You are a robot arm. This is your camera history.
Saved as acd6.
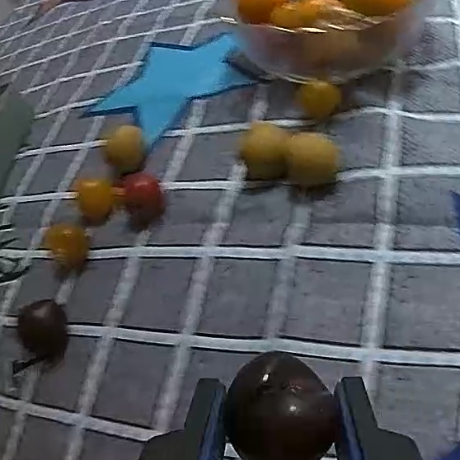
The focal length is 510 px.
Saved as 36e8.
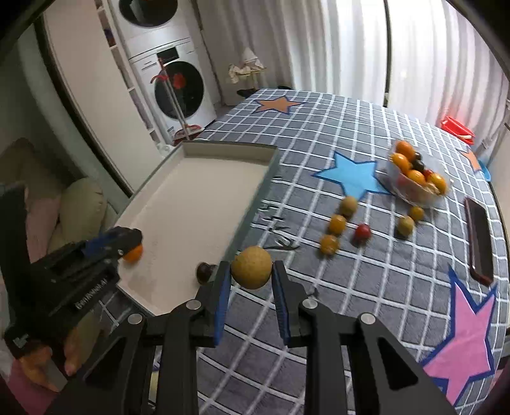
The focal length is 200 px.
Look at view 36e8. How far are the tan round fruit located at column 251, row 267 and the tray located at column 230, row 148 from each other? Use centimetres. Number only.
27.2
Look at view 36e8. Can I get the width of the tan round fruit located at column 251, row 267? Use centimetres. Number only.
2.6
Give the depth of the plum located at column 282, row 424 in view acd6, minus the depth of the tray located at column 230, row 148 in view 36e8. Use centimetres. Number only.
-22.6
